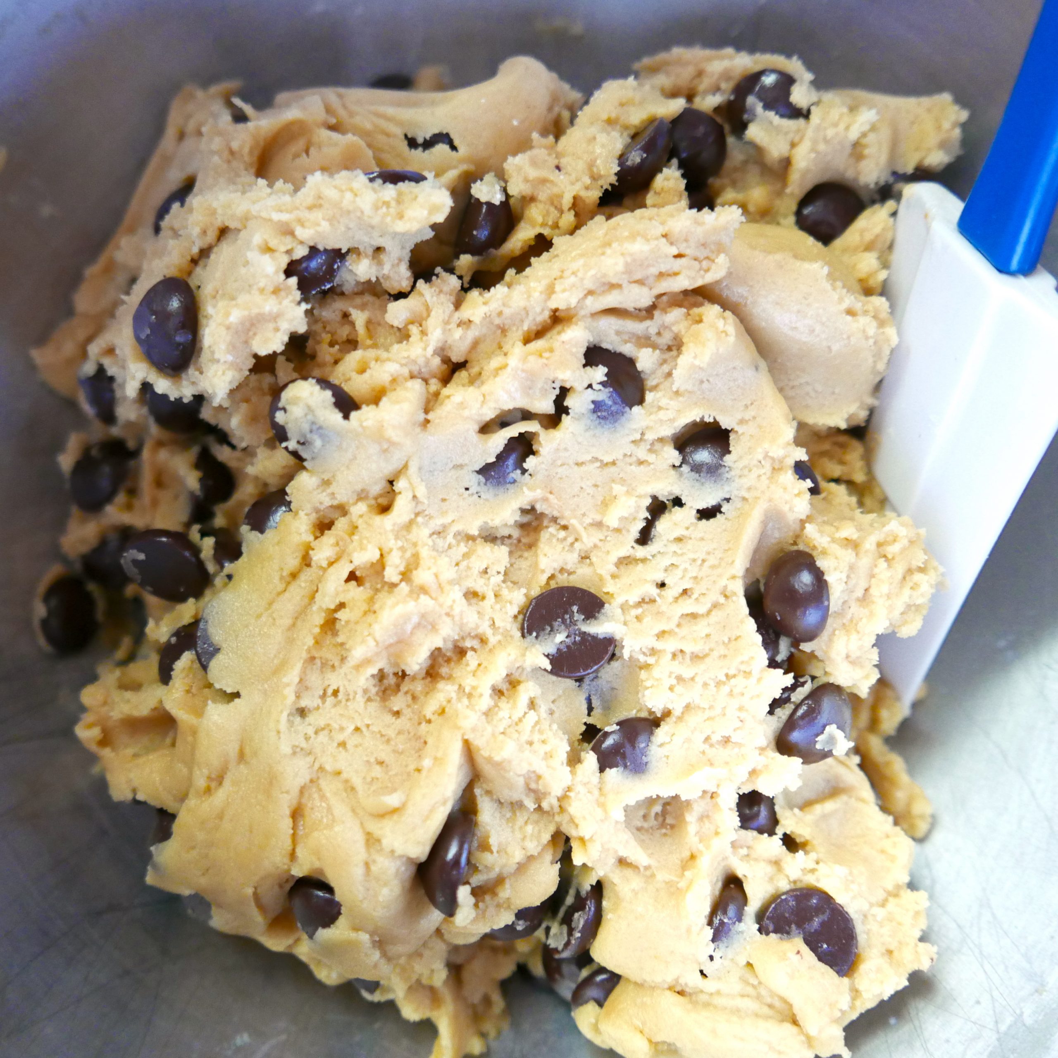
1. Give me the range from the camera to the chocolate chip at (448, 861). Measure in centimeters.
13.0 centimetres
